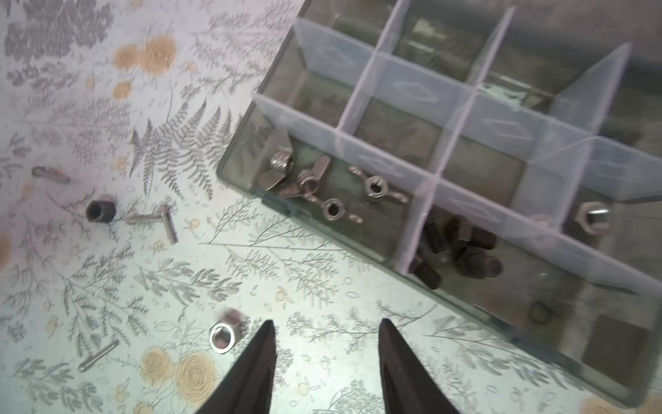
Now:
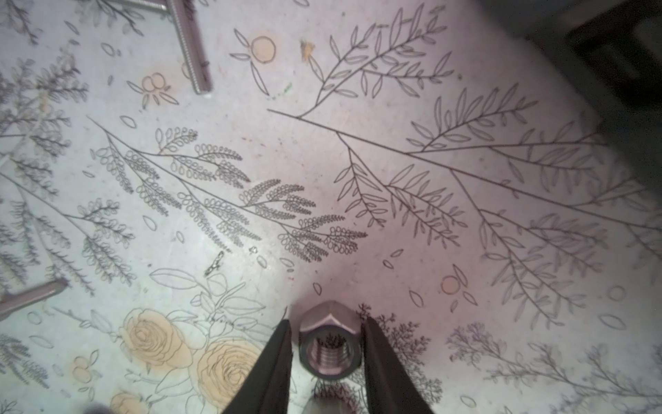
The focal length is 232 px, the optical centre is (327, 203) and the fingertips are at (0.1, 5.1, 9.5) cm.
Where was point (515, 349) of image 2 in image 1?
[317, 321]
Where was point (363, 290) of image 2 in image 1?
[244, 309]
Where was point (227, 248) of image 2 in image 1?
[186, 305]
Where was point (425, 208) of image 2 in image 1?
[261, 265]
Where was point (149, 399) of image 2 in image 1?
[152, 404]
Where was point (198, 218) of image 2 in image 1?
[174, 294]
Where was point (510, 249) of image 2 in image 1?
[299, 273]
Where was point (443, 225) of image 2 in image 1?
[270, 270]
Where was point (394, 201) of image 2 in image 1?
[249, 265]
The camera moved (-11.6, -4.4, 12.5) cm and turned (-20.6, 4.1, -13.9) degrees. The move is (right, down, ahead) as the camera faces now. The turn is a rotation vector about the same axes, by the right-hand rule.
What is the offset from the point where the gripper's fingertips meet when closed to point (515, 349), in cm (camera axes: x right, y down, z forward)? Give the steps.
Same point in image 1: (317, 321)
Lens distortion: small
Without the rotation = (317, 321) rotated by (20.6, -4.1, 13.9) degrees = (286, 223)
Disparity in x = 286 - 515 = -229 px
Pixels from centre = 286 - 327 = -41 px
Depth = (focal length * move right - pixels from centre * move ahead) / disparity = (232 * (-11.6) - (-41) * 12.5) / (-229) = (-2691.2 - (-512.5)) / (-229) = -2178.7 / (-229) = 9.5 cm
Right of the camera: about 7.7 cm
Down from the camera: about 5.6 cm
From the fingertips = (right, down, depth) - fingertips = (7.7, 5.6, 9.5) - (0.1, 5.1, 9.5) = (7.6, 0.5, 0.0) cm
Between the fingers? no
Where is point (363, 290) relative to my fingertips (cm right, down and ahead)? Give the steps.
Same point in image 1: (244, 309)
Lens distortion: small
Without the rotation = (244, 309) rotated by (20.6, -4.1, 13.9) degrees = (220, 198)
Disparity in x = 220 - 363 = -143 px
Pixels from centre = 220 - 327 = -107 px
Depth = (focal length * move right - pixels from centre * move ahead) / disparity = (232 * (-11.6) - (-107) * 12.5) / (-143) = (-2691.2 - (-1337.5)) / (-143) = -1353.7 / (-143) = 9.5 cm
Right of the camera: about 1.5 cm
Down from the camera: about 3.3 cm
From the fingertips = (right, down, depth) - fingertips = (1.5, 3.3, 9.5) - (0.1, 5.1, 9.5) = (1.4, -1.8, 0.0) cm
Between the fingers? maybe
